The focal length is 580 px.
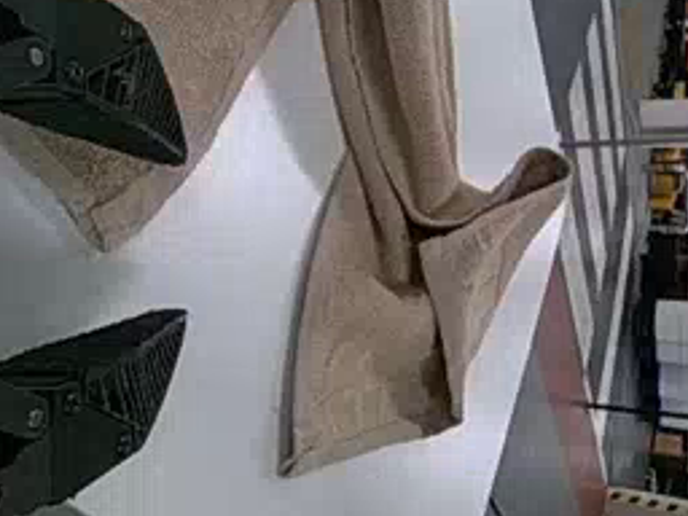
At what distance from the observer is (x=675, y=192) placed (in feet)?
26.852

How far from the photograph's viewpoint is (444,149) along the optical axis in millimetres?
305

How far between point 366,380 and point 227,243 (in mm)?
123

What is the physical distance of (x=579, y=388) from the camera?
5.050m

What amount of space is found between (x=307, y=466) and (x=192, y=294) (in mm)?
102

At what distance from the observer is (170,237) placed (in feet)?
0.759

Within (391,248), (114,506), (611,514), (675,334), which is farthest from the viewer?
(675,334)

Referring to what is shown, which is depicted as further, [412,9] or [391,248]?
[391,248]

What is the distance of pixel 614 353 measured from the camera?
648.8 cm

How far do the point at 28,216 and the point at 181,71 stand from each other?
0.076 metres

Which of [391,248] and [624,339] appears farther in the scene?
[624,339]

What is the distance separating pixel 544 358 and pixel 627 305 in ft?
12.946

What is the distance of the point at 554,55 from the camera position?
13.075ft

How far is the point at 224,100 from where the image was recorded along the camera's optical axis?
0.234 m

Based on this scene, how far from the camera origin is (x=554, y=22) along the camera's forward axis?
3966 mm

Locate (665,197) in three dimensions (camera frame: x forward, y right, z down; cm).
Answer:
(817.9, 473.3, -89.0)

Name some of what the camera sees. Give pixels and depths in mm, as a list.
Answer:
- towel (358, 361): 319 mm

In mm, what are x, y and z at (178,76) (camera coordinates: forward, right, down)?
(220, -61, -68)
